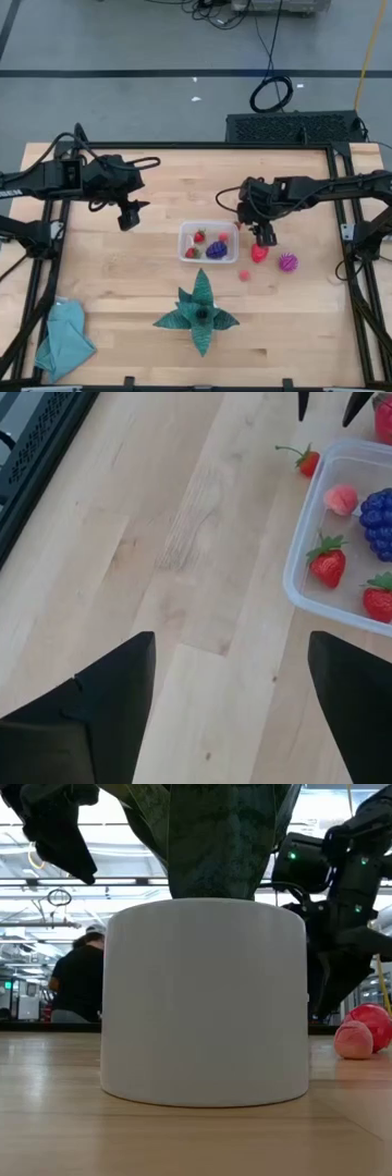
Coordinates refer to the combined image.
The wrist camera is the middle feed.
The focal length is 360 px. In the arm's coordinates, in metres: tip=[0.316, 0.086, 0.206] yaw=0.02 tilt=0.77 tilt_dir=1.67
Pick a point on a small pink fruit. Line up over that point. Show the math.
Small pink fruit: pixel (341, 498)
Where the gripper would land: (236, 713)
Gap right in the picture ~ 0.108 m
Gap up in the picture ~ 0.190 m
Picture right, in the arm's axes = (cos(yaw), sin(yaw)) = (cos(0.02), sin(0.02)) = (1.000, 0.020)
Picture up, in the arm's axes = (-sin(yaw), cos(yaw)) = (-0.020, 1.000)
Move = gap right * picture right + gap up * picture up = 0.108 * (1.000, 0.020) + 0.190 * (-0.020, 1.000) = (0.104, 0.192) m
Target = tip + move = (0.316, 0.086) + (0.104, 0.192) = (0.420, 0.278) m
Length of the move = sqrt(0.104**2 + 0.192**2) = 0.218 m
Lined up before the move (within 0.02 m)? 0.218 >= 0.02, so no
